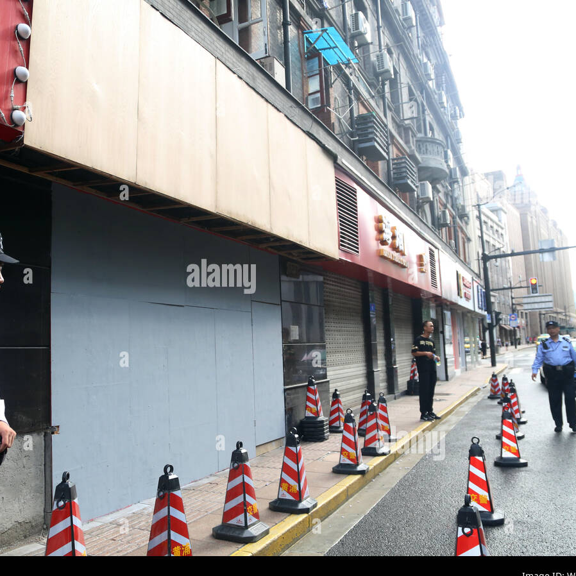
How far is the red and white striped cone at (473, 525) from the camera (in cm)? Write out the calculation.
Edges: (468, 494), (468, 556)
Actual span ≈ 37.5 cm
Apparent span = 556 − 494 = 62 px
Focal length ≈ 500 px
Depth = focal length × actual span ÷ apparent span = 500 × 37.5 ÷ 62 = 302.4 cm
